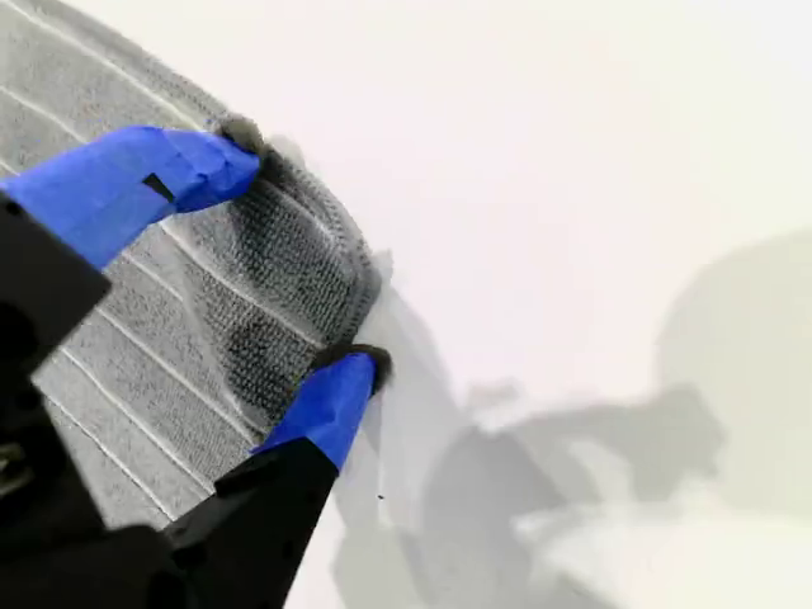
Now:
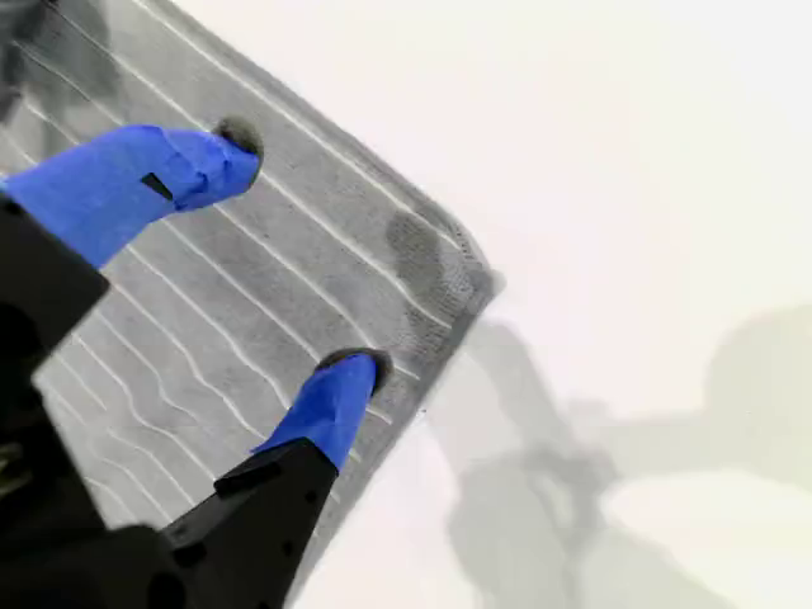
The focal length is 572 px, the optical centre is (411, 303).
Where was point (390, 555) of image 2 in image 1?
out of view
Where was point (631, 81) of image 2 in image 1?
out of view
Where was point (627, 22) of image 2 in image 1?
out of view
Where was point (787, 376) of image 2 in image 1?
out of view
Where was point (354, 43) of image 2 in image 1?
out of view
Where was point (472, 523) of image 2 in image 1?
out of view
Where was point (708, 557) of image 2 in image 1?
out of view
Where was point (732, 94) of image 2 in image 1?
out of view
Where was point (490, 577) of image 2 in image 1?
out of view
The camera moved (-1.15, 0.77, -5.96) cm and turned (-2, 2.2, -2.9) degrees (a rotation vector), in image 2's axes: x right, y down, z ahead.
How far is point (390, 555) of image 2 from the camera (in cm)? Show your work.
Same point in image 1: out of view, so can't triangulate
Estimated depth ≈ 23.1 cm
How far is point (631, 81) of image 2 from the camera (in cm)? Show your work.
Same point in image 1: out of view, so can't triangulate
Estimated depth ≈ 15.4 cm
